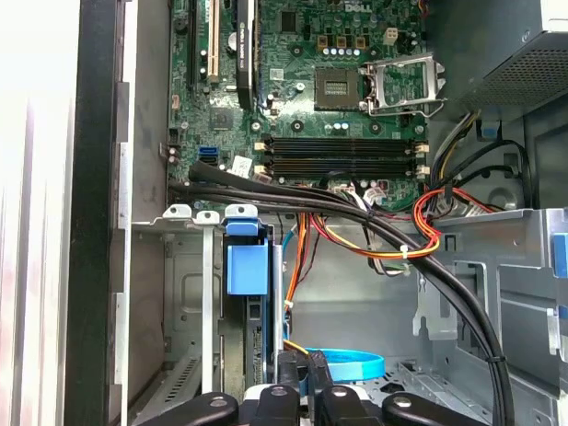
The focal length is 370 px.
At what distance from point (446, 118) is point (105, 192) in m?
0.318

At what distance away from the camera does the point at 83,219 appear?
0.572 feet

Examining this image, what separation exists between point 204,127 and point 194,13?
0.111 meters

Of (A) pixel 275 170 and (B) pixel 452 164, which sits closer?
(A) pixel 275 170

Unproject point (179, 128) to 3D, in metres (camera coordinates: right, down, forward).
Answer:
(-0.096, -0.077, 0.333)

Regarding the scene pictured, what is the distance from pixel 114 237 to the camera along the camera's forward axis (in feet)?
0.586

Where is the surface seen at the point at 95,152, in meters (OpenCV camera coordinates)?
(-0.093, -0.030, 0.178)

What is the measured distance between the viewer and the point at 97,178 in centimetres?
17.6

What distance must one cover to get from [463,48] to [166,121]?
26.2 cm

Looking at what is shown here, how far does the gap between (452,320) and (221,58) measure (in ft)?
1.014

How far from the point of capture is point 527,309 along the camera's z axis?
0.213 metres

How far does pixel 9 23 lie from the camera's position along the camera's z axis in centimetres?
35.7

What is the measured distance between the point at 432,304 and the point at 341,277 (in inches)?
3.46

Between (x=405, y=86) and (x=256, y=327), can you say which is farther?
(x=405, y=86)

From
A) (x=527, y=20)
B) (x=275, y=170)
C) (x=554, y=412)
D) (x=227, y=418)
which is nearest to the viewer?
(x=227, y=418)

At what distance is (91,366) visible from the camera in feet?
0.552

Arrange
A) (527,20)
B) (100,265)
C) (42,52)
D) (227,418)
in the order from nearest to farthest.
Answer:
(227,418) < (100,265) < (527,20) < (42,52)

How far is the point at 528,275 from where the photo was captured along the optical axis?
21.3 centimetres

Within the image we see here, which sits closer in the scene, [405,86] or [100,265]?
[100,265]

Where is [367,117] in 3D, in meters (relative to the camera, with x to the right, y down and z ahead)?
(0.080, -0.091, 0.349)

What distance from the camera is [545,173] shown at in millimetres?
339

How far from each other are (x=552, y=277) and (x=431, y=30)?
10.48 inches

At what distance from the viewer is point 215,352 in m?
0.194
